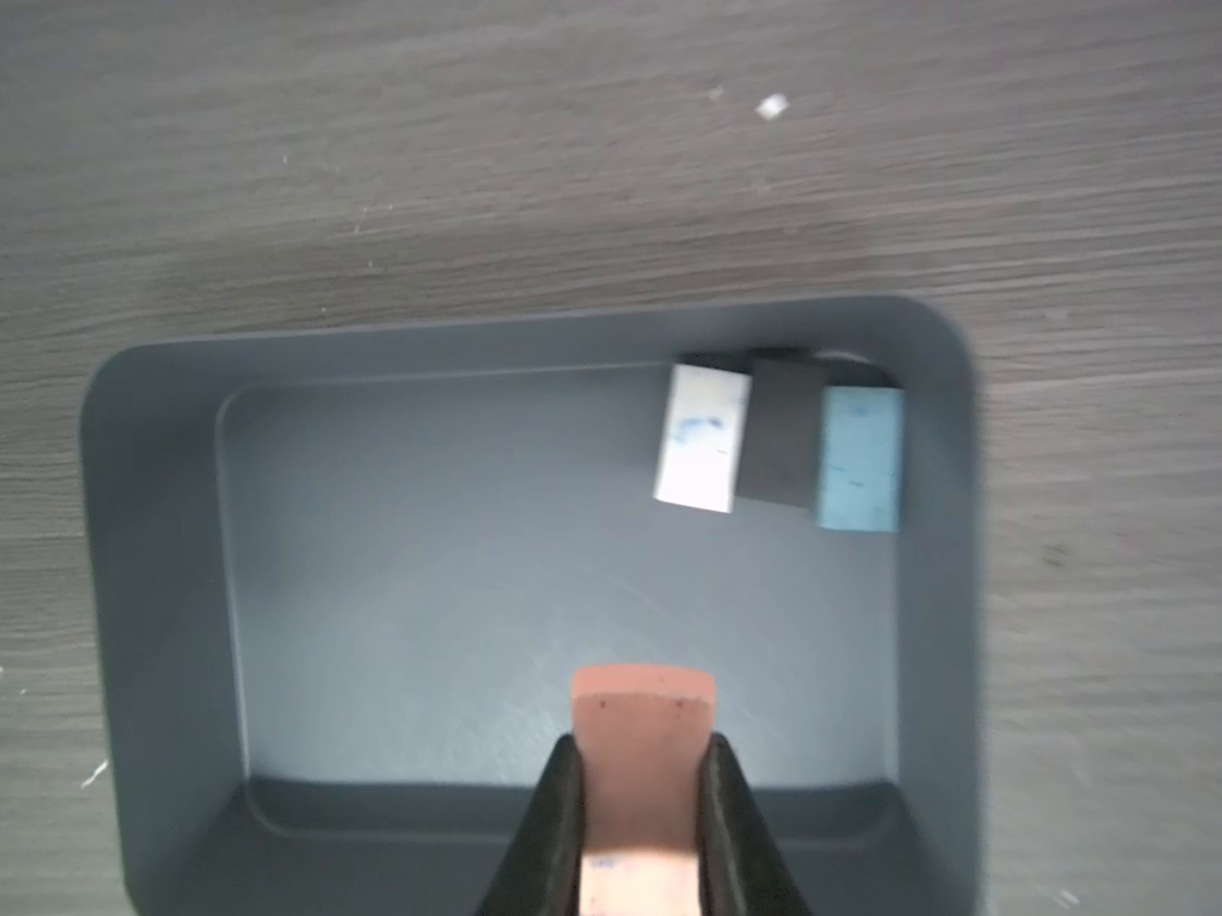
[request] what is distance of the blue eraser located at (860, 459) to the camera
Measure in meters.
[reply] 0.171m.
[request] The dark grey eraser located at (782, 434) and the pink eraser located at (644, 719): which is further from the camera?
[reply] The dark grey eraser.
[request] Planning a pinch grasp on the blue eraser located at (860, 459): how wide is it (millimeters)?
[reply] 26mm.
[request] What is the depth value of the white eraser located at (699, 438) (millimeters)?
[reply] 173mm.
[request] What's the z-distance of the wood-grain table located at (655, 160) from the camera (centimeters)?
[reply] 18.4cm.
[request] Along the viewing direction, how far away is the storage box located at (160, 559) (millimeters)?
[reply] 180mm.
